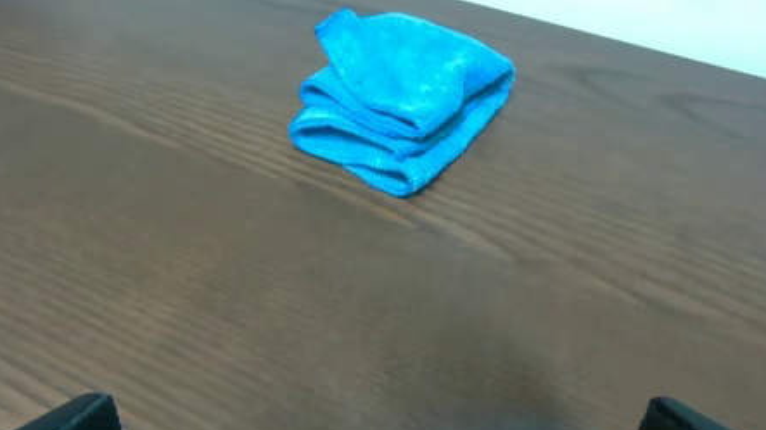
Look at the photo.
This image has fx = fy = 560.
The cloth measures 118 millimeters across.
